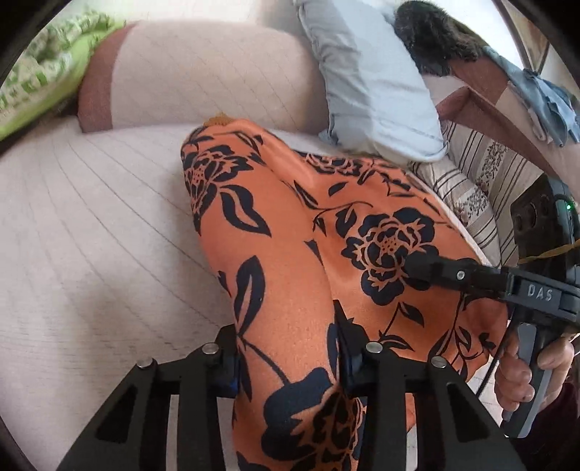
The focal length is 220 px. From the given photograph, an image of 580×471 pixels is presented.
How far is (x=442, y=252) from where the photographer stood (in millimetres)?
133

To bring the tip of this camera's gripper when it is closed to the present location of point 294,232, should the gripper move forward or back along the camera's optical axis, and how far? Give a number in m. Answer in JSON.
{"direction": "back", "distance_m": 0.025}

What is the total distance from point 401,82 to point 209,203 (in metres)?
0.458

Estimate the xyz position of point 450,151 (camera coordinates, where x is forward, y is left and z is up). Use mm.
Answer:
(485, -478, 288)

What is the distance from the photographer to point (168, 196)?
0.203 m

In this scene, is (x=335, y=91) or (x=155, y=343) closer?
(x=155, y=343)

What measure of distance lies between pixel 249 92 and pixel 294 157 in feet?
0.833

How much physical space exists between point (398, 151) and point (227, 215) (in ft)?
1.228

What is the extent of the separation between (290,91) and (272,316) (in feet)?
1.401

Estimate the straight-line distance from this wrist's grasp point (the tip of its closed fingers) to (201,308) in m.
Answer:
0.071

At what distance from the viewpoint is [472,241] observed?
0.398m

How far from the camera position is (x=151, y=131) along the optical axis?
0.272m

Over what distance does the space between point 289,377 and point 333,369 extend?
1.7 centimetres

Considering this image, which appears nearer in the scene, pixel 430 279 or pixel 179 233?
pixel 430 279

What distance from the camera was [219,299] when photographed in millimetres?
165

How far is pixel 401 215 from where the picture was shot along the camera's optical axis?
158 mm

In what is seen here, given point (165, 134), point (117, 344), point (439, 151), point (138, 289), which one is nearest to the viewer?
point (117, 344)

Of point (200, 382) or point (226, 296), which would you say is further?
point (226, 296)

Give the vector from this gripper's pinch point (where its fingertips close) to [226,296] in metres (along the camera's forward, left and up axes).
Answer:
(0.038, 0.049, -0.003)

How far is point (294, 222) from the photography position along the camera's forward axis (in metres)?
0.110

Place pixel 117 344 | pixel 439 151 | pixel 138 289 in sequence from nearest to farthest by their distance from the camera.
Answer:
1. pixel 117 344
2. pixel 138 289
3. pixel 439 151

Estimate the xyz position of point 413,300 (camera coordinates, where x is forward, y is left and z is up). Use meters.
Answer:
(0.133, -0.085, -0.035)

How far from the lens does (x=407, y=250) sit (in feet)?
0.477

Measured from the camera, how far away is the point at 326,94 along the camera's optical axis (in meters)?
0.340

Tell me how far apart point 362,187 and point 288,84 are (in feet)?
1.023

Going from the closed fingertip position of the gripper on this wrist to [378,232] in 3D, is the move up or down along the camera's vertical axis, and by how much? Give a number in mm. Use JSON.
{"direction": "up", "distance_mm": 47}

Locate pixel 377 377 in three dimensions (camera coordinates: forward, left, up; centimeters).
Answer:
(6.3, -3.0, -4.4)
